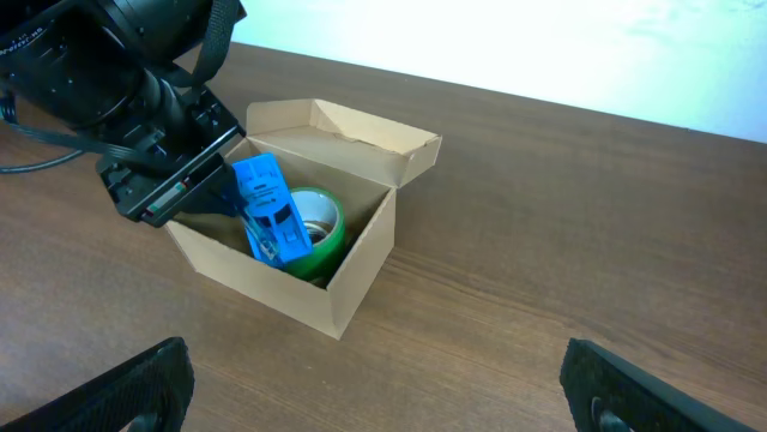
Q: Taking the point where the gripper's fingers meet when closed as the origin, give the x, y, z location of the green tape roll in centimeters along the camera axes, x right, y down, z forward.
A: (-6.5, -4.1, 33.6)
